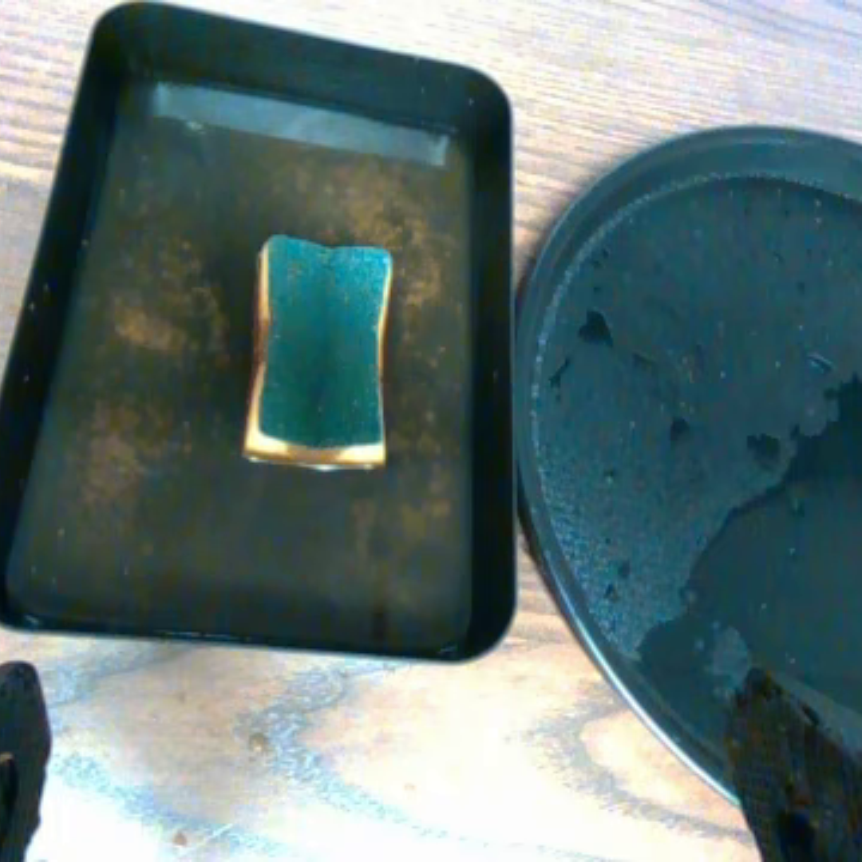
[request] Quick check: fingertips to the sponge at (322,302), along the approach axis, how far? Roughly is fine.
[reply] ~23 cm
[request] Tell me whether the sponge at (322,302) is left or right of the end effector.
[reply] left
